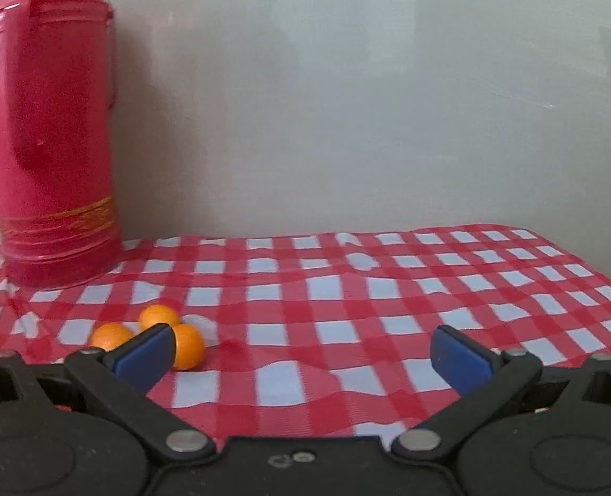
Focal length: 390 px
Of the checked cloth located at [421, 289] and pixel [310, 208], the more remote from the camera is pixel [310, 208].
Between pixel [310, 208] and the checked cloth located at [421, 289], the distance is 19.2 centimeters.
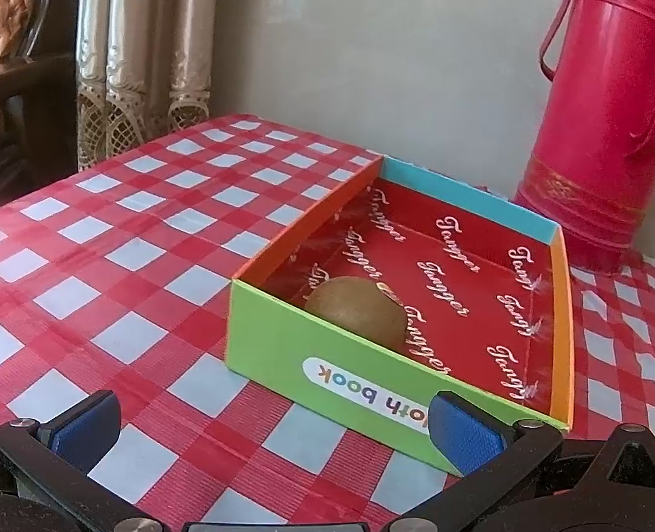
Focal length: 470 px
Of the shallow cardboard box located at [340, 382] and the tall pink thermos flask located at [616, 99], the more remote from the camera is the tall pink thermos flask.
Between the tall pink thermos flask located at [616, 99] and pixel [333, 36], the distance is 37.3 centimeters.
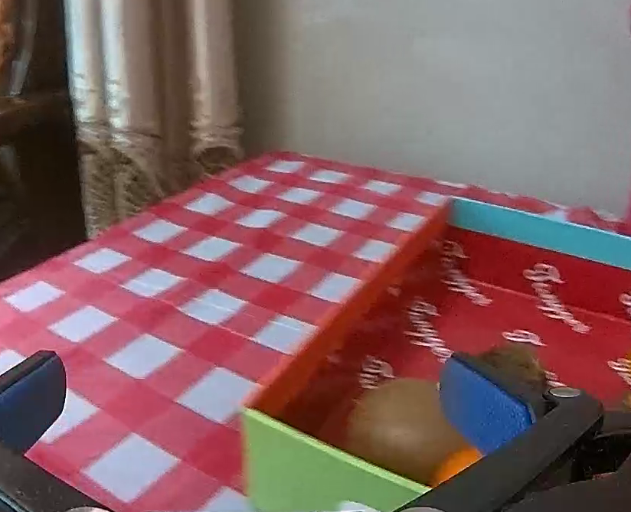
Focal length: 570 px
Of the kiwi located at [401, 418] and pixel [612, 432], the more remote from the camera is the kiwi located at [401, 418].
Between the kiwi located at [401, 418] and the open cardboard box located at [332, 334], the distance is 5.2 centimeters.
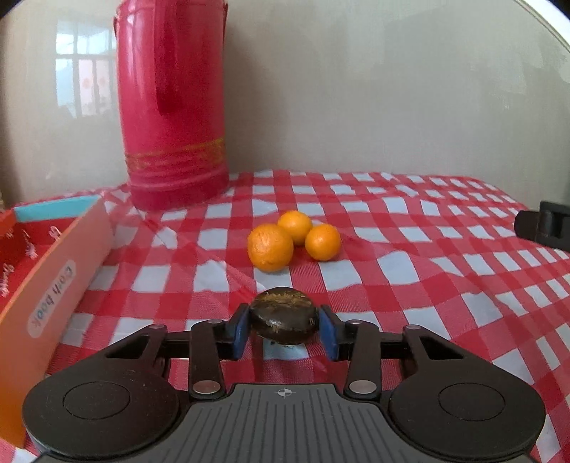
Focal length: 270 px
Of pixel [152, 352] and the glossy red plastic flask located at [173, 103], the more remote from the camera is the glossy red plastic flask located at [173, 103].
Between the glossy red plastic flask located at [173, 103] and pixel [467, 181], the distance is 55.0 centimeters.
